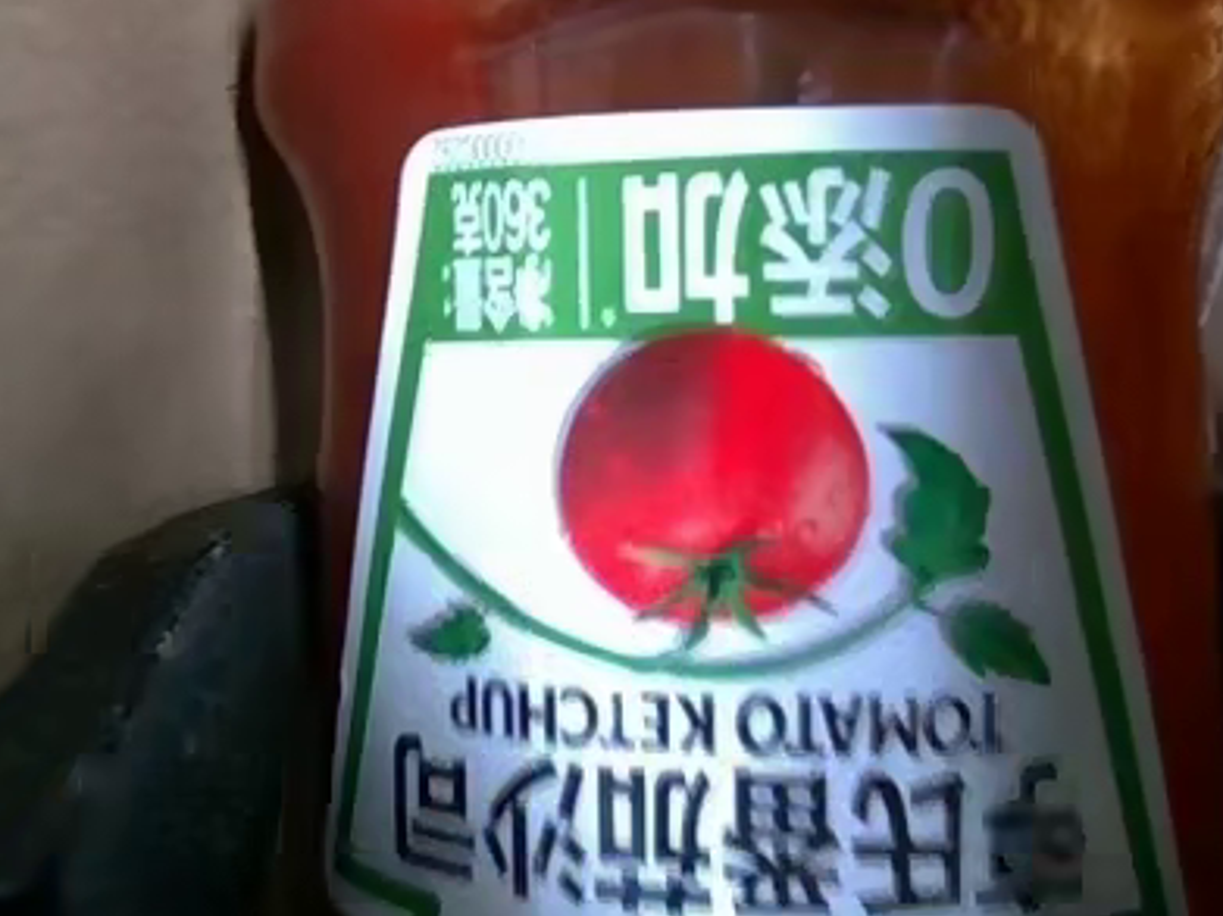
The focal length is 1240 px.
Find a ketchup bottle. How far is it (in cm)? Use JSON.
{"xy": [758, 561], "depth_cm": 6.9}
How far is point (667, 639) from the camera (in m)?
0.07
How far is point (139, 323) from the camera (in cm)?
8.6
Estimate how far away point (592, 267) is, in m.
0.07
